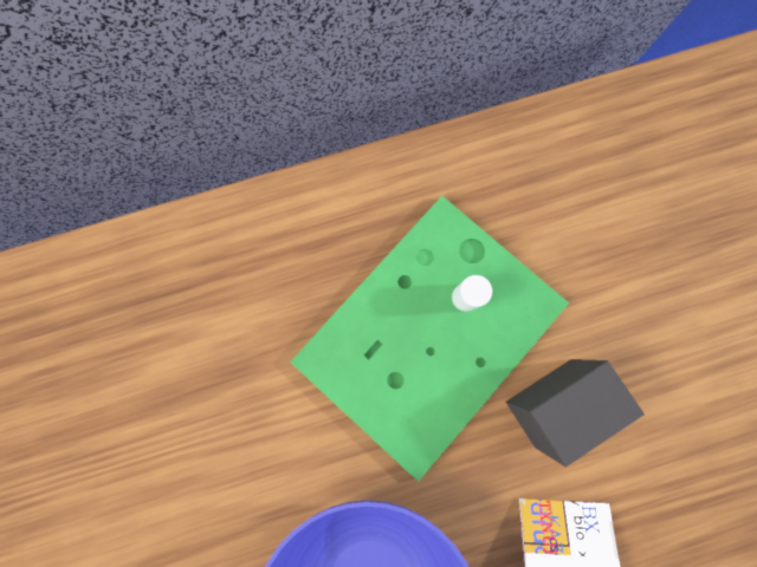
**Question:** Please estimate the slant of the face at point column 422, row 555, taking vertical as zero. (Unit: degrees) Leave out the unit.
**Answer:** 50

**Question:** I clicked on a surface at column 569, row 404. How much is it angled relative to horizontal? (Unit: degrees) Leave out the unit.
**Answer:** 0

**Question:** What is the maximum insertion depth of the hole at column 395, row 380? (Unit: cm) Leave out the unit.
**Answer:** 0.7

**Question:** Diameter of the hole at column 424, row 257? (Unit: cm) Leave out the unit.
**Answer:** 1.5

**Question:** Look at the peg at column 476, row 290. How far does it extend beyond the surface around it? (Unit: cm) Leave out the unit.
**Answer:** 4.6

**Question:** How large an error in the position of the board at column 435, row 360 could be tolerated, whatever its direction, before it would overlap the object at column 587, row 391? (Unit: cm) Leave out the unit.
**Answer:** 1.5

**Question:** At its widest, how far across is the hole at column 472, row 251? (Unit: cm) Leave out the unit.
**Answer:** 2.3

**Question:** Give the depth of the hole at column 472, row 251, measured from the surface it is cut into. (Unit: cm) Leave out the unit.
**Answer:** 0.6

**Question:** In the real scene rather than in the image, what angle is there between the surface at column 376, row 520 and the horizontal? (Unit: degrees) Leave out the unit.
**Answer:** 43

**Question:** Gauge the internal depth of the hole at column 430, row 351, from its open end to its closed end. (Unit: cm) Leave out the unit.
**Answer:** 0.5

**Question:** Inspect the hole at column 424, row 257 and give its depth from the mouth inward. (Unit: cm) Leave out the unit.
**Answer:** 0.3

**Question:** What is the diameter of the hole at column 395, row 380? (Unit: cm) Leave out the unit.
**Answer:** 1.5

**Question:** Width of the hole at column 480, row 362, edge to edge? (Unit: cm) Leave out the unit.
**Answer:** 0.9

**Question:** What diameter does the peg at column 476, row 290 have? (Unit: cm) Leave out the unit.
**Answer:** 2.5

